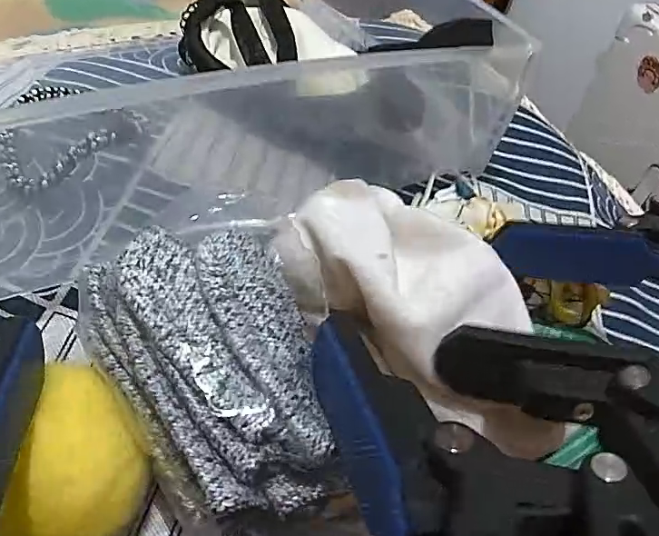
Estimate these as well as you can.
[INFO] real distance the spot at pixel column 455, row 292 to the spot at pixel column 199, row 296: 5.9 centimeters
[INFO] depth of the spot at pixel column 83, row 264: 16.2 centimeters
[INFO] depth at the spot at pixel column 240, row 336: 11.2 centimeters
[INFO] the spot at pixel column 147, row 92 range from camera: 12.5 centimeters
